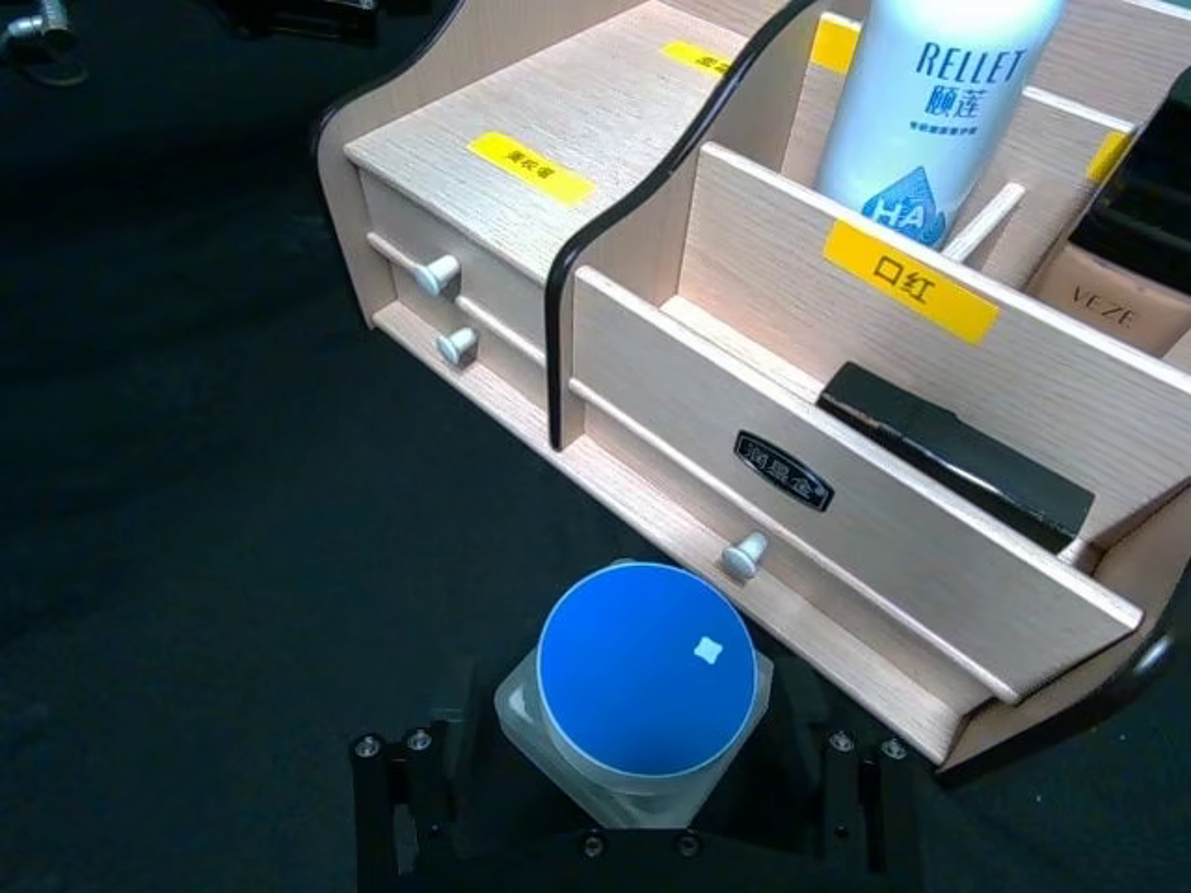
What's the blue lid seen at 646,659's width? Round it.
About 0.05 meters.

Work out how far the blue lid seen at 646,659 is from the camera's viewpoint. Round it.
About 0.18 meters.

